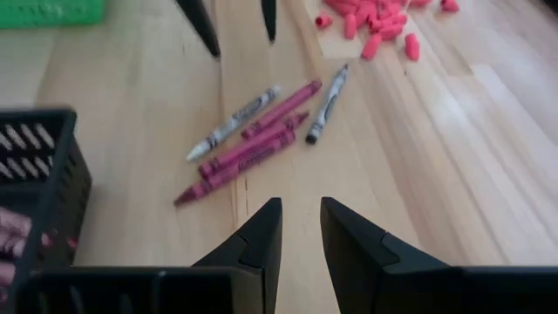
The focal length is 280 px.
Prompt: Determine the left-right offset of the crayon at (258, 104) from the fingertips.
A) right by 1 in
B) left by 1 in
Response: B

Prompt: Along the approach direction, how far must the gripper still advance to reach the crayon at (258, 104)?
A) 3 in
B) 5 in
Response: B

